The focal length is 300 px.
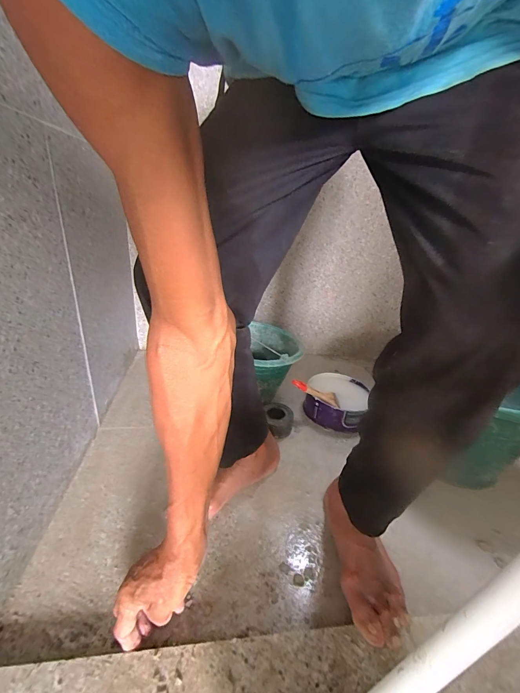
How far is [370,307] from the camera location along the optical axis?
1089mm

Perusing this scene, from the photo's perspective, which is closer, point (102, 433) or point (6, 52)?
point (6, 52)

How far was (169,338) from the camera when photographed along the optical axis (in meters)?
0.27

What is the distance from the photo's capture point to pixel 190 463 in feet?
1.00

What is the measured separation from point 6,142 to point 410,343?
521mm

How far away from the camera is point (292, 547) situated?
48.2cm

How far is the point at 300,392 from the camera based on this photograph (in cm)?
93.7

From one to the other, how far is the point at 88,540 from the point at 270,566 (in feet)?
0.93

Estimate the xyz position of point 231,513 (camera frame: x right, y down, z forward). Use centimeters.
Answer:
(-5.0, 29.4, 52.6)

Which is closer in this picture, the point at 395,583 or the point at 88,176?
the point at 395,583

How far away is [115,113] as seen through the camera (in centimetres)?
16.2

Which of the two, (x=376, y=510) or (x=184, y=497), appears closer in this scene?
(x=184, y=497)

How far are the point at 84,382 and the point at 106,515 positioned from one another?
0.25 m

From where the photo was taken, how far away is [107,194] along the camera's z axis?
69.4 cm

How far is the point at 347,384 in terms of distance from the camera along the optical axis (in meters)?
0.87

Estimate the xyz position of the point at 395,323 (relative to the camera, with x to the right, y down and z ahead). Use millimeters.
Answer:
(527, -89, 1159)

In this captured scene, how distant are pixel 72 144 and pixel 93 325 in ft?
1.09

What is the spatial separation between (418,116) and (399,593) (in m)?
0.58

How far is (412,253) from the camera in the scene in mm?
306

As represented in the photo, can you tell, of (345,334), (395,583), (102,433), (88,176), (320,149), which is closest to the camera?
(320,149)

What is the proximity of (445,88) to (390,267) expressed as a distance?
0.84m

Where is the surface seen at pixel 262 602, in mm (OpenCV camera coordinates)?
(4, 354, 413)

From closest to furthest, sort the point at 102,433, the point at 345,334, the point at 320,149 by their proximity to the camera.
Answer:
the point at 320,149 < the point at 102,433 < the point at 345,334
